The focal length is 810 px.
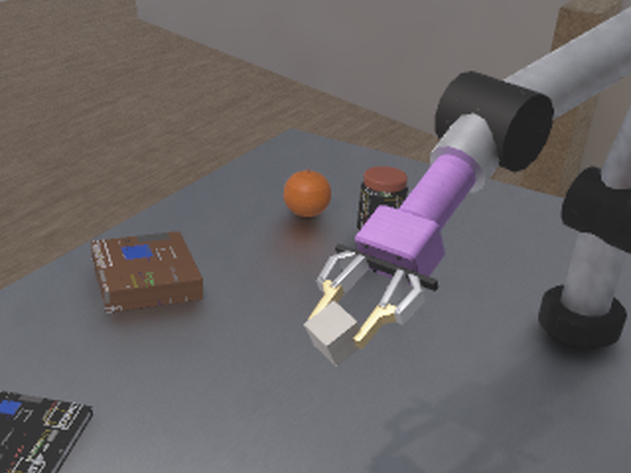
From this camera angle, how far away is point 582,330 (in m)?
0.984

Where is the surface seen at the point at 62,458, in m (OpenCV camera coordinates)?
(-0.245, 0.215, 0.762)

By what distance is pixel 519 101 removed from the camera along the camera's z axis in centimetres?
76.5

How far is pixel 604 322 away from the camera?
0.988m

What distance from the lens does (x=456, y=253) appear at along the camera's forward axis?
1190 millimetres

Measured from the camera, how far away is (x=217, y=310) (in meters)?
1.017

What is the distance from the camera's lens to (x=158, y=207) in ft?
4.132

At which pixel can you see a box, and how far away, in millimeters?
(144, 270), 1028 millimeters

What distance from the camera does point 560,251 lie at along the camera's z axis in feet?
3.989

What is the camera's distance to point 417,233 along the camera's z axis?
0.713 meters
